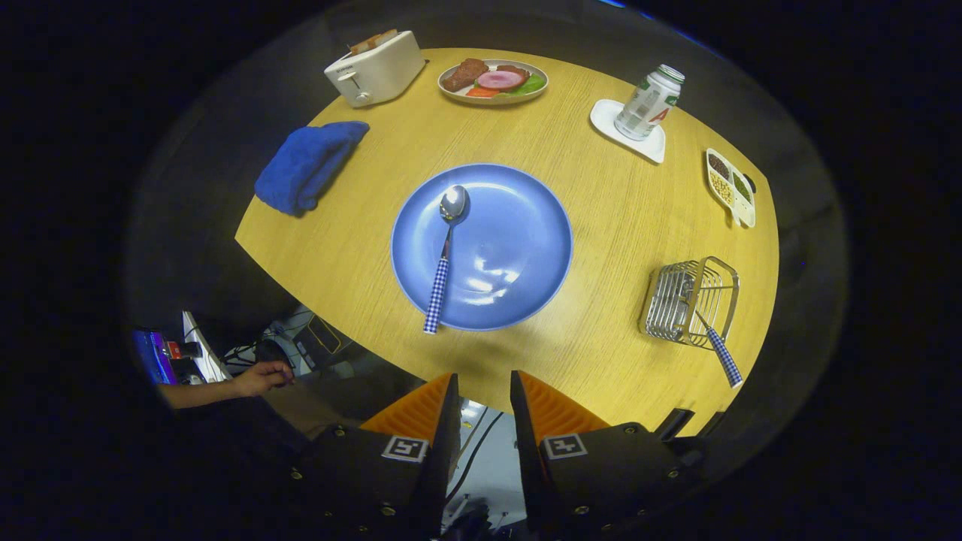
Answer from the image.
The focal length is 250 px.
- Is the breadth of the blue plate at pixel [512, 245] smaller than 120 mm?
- no
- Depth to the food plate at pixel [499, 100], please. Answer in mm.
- 292 mm
